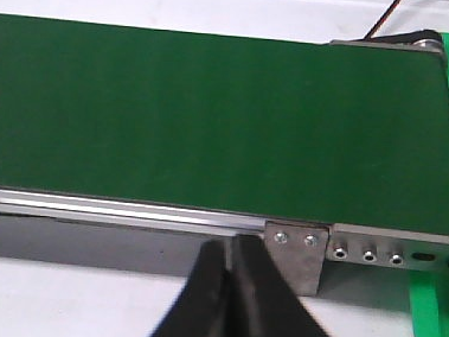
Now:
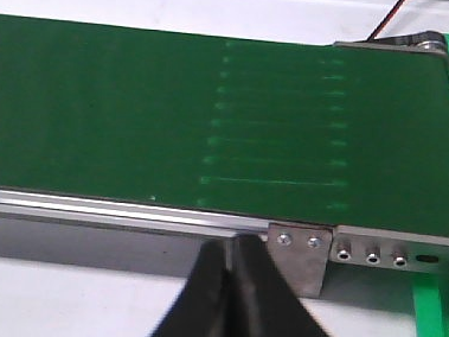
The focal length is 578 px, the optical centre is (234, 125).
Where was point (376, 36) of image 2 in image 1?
[372, 34]
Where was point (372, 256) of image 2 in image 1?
[368, 255]
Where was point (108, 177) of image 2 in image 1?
[105, 176]
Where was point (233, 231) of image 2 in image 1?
[233, 231]
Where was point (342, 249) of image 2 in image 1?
[339, 247]
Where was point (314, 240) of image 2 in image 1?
[310, 238]
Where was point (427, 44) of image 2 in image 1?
[423, 42]
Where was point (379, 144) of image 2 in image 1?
[376, 142]
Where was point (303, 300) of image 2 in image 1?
[302, 299]
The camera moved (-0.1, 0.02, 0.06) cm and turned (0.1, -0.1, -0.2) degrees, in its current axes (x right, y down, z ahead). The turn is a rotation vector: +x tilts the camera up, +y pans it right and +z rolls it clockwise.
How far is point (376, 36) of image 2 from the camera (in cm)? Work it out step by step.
Match in image 1: (372, 34)
Lens distortion: small
Corrected for the turn = (372, 34) rotated by (-0.1, 0.1, 0.2) degrees = (373, 35)
Disparity in x = 373 - 376 = -3 px, too small to triangulate
Estimated depth ≈ 48.0 cm
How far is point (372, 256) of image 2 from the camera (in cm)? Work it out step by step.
Match in image 1: (368, 255)
Lens distortion: small
Corrected for the turn = (368, 255) rotated by (-0.1, 0.1, 0.2) degrees = (369, 257)
Disparity in x = 369 - 372 = -3 px, too small to triangulate
Estimated depth ≈ 29.4 cm
